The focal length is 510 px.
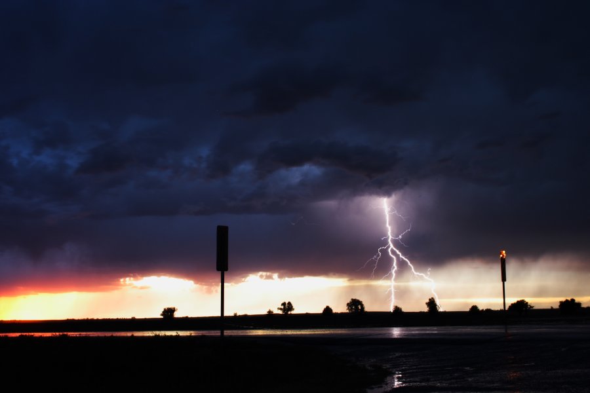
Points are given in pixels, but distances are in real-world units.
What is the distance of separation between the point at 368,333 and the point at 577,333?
1775 centimetres

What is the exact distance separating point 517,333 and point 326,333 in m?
18.0

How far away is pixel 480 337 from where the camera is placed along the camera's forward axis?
107ft

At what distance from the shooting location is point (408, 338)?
3512 centimetres

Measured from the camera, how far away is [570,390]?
39.1ft

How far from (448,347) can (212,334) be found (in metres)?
27.2

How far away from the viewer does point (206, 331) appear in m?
62.2

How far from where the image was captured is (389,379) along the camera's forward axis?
15625 mm

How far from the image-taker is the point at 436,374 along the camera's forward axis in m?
16.0

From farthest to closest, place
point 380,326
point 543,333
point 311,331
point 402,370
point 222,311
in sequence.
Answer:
point 380,326, point 311,331, point 543,333, point 222,311, point 402,370

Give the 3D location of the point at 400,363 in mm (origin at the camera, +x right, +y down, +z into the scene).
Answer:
(4073, 6483, 19812)

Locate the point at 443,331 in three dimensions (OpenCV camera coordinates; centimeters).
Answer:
(1254, 1143, 4322)

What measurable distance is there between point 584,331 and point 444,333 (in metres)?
9.81

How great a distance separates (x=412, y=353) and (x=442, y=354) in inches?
66.2

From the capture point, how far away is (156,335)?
34312 mm

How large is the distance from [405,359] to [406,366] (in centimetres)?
262

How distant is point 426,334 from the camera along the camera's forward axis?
130 ft

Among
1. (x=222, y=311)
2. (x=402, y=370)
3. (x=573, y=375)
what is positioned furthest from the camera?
(x=222, y=311)

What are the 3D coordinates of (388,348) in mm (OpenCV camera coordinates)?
(4956, 8087, 27156)

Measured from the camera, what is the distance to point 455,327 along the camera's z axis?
5175cm

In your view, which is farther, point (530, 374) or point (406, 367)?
point (406, 367)

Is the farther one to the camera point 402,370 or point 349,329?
point 349,329

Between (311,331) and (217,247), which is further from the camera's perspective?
(311,331)
